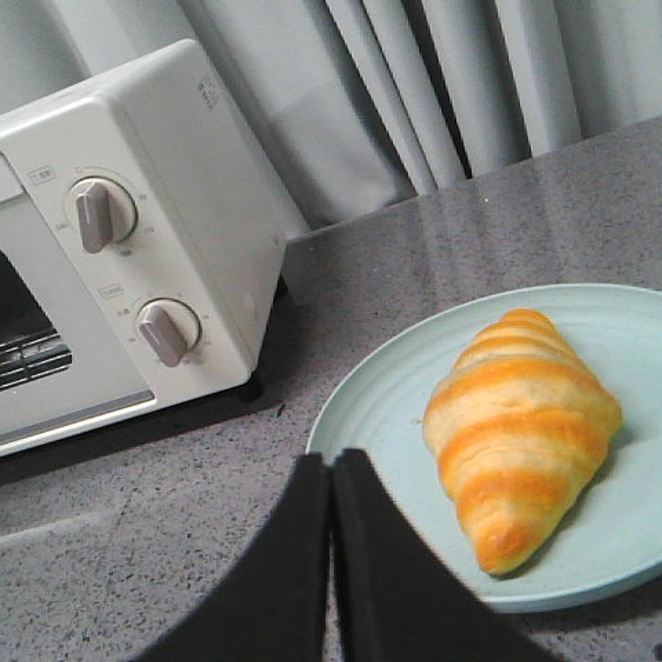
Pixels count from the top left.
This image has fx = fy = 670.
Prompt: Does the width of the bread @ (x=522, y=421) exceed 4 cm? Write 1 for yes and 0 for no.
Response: 1

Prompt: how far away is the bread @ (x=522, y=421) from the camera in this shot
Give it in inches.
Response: 10.5

